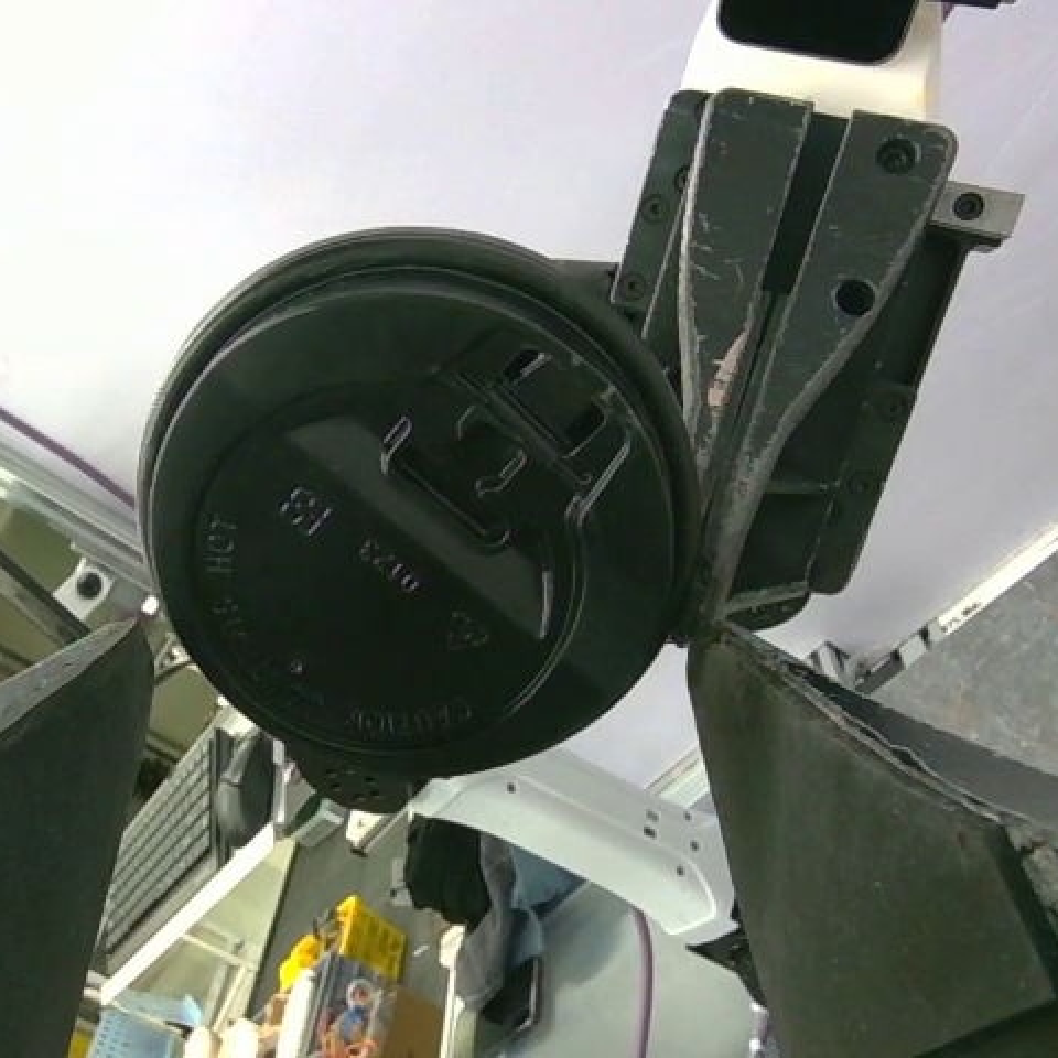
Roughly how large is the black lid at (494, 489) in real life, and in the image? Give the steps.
True size ≈ 8.4 cm
Endpoints: (147, 547), (689, 457)
Size in pixels = √((689 − 147)² + (547 − 457)²) = 549 px
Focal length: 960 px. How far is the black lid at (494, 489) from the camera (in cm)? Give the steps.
Distance = focal length × true size ÷ size in pixels = 960 × 8.4 ÷ 549 = 14.7 cm
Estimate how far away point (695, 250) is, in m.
0.20
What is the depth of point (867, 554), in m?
0.79
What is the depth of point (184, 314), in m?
0.76
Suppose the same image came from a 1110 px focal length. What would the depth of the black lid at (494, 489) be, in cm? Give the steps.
Distance = focal length × true size ÷ size in pixels = 1110 × 8.4 ÷ 549 = 17.0 cm
